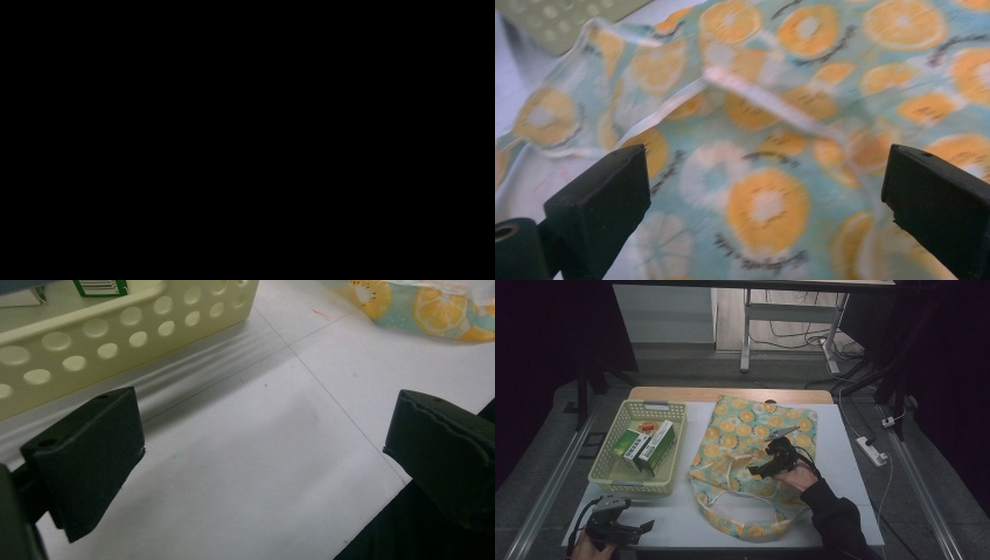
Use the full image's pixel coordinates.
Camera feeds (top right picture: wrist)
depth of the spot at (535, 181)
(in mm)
187 mm
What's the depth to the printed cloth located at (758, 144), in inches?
6.3 in
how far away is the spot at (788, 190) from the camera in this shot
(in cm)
14.3 cm
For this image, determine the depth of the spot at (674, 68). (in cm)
20.4 cm
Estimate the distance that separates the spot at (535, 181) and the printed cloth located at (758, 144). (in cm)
16.8 cm
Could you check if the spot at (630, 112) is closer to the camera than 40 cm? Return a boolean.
true
